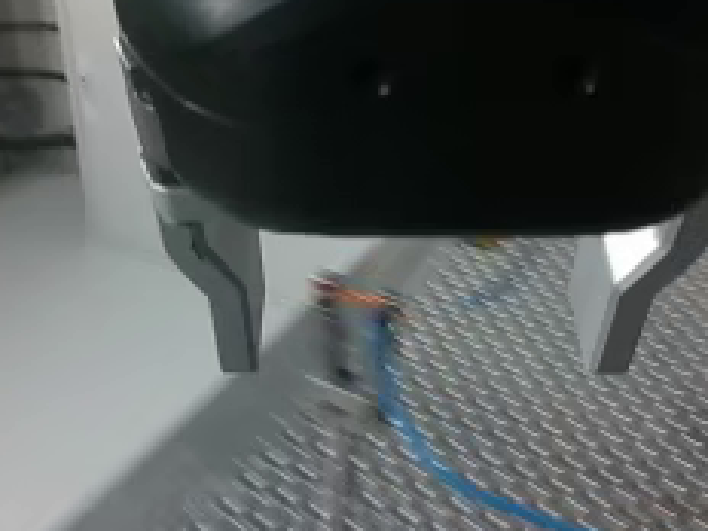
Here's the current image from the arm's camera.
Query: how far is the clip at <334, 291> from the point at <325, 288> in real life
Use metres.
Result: 0.004m.
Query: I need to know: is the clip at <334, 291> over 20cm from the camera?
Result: Yes.
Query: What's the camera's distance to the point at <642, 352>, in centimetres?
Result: 59.0cm.
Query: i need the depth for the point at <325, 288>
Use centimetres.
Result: 34.2cm.
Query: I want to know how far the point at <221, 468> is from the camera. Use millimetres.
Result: 488mm.
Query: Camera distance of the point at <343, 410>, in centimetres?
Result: 36.1cm.
